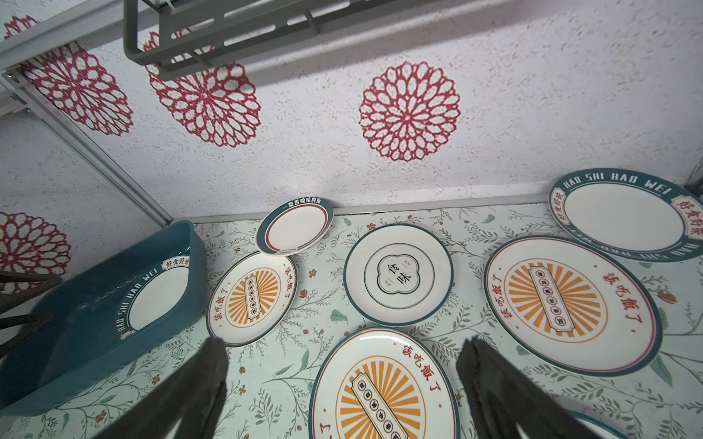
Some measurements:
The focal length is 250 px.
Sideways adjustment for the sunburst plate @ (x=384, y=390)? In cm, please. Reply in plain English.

The left/right gap between the gripper fingers and the sunburst plate @ (x=384, y=390) measures 4.8 cm right.

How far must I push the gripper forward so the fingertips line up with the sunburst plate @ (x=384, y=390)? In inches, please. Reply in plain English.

For the fingertips to be even with the sunburst plate @ (x=384, y=390), the arm must advance 4.9 in.

